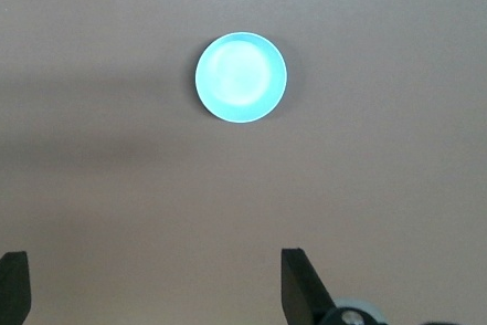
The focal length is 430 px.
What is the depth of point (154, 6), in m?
0.594
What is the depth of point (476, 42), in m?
0.591
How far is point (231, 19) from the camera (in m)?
0.596
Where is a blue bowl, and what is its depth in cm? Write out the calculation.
Location: (240, 77)
Edge pixels: (194, 77), (287, 77)
Size in the image = 287 − 194 = 93 px
Real size ≈ 12.6 cm
Depth = focal length × real size ÷ size in the image = 430 × 12.6 ÷ 93 = 58.3 cm
